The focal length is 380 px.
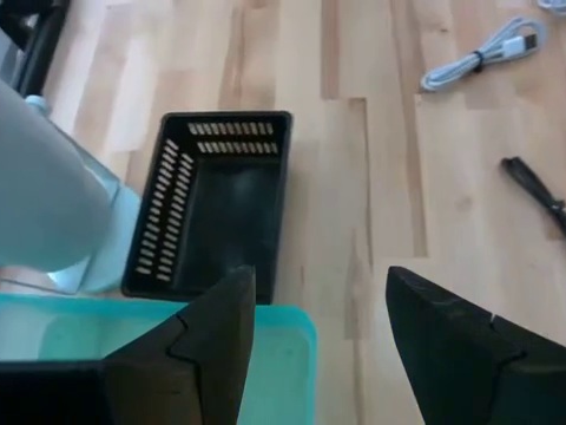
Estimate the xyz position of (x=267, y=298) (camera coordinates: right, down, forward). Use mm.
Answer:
(-12, 65, 289)

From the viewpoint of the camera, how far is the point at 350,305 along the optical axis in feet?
0.980

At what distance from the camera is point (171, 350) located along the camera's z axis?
0.060 metres

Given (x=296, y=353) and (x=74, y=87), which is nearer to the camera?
(x=296, y=353)

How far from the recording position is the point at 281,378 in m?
0.286

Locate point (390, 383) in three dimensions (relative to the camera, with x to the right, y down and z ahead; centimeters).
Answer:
(7.9, 12.4, 27.5)

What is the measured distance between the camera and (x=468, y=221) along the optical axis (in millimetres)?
306

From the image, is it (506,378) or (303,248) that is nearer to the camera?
(506,378)

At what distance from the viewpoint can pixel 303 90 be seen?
1.243 ft

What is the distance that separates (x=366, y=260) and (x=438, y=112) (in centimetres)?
15.4

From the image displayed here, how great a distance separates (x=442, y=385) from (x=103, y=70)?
18.51 inches

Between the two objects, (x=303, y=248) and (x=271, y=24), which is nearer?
(x=303, y=248)

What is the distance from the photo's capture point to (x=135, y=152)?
0.384 meters

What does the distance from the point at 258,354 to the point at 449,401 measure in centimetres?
24.1

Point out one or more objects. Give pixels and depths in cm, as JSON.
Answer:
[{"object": "teal bin", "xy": [275, 368], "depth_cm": 28.9}]

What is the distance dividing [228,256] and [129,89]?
0.227 meters

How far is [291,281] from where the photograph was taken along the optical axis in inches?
12.31

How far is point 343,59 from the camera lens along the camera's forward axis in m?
0.384
